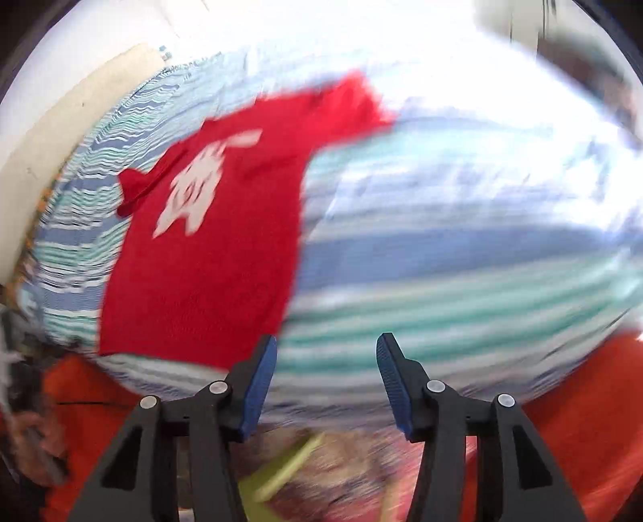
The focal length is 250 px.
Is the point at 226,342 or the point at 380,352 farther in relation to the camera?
the point at 226,342

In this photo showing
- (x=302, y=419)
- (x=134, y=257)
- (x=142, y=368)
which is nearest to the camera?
(x=302, y=419)

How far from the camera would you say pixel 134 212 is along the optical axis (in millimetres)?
367

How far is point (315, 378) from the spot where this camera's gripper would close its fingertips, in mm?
52

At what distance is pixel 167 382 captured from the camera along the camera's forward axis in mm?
203

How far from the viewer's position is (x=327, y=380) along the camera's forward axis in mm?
163

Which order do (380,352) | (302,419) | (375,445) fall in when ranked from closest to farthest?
(380,352) → (302,419) → (375,445)

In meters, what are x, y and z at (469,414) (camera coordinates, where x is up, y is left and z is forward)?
(-0.047, -0.049, 0.063)

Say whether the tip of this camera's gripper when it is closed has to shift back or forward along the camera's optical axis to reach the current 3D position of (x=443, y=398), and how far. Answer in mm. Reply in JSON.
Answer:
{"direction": "back", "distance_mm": 61}

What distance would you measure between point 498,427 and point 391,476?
2.068 feet

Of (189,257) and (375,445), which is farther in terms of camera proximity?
(375,445)

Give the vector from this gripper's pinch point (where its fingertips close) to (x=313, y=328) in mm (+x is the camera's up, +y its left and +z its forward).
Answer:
(-3, 9, 51)

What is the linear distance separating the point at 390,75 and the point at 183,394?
58.8cm

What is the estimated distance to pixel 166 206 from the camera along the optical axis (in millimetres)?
331

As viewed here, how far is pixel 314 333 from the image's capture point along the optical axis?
0.18 m

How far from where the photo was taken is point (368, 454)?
504 millimetres

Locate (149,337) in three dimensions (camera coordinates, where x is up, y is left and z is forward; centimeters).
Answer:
(-7.1, 20.0, 22.7)

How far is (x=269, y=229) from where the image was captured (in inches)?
9.47

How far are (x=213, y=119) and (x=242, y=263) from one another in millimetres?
455

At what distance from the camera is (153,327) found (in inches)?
9.07

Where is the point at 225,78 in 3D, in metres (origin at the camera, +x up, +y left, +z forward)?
(0.703, 0.350, 0.627)

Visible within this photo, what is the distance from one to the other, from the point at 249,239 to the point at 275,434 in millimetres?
583

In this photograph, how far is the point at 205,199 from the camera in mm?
302

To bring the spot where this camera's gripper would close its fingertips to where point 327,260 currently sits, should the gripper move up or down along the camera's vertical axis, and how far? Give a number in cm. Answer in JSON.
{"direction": "up", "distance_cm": 4.9}

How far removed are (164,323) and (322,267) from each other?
183 mm
